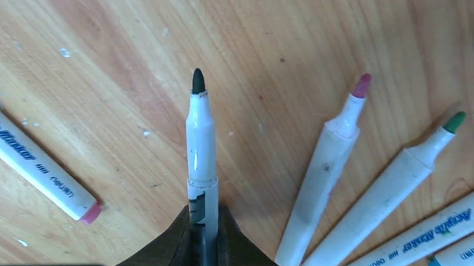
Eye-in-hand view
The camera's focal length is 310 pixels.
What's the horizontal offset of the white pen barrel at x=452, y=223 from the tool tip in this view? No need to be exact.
Measured left/right from the fingertips, the white pen barrel at x=452, y=223 sits 11 cm to the right.

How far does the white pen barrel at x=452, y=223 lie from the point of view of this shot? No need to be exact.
The white pen barrel at x=452, y=223 has a depth from the camera of 13 cm.

